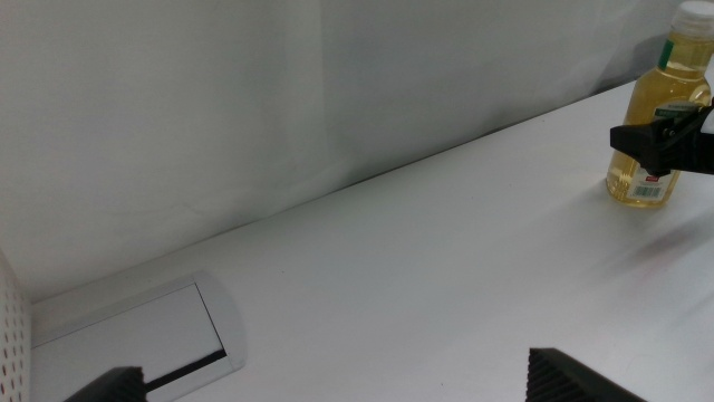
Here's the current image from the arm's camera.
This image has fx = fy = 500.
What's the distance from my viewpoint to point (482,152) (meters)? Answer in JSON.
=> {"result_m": 0.607}
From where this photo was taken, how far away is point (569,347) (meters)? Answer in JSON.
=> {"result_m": 0.403}
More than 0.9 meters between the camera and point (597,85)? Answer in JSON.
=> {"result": false}
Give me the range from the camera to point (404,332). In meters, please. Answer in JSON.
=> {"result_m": 0.433}
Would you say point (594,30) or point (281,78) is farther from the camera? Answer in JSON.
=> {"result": "point (594,30)"}
